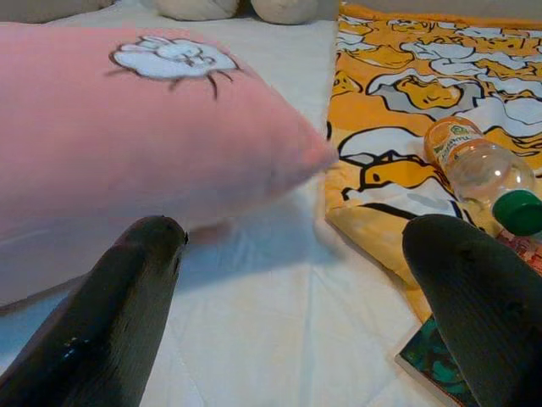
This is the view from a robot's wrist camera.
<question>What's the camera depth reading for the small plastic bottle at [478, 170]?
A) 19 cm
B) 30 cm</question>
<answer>B</answer>
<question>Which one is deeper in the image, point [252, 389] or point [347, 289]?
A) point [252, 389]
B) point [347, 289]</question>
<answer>B</answer>
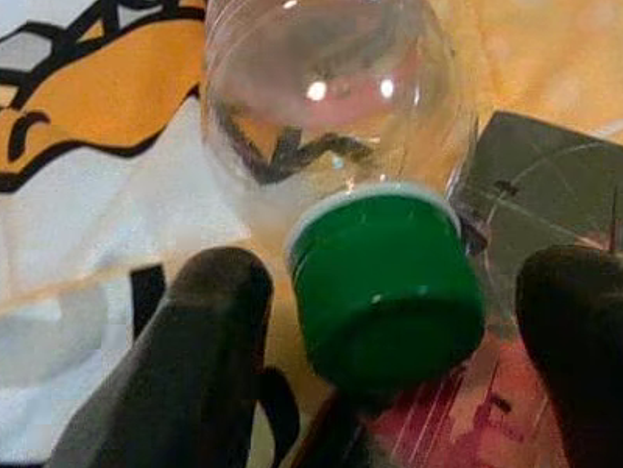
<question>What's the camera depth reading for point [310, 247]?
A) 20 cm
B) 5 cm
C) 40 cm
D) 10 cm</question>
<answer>D</answer>
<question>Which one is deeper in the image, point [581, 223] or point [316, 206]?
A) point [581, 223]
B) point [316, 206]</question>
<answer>A</answer>
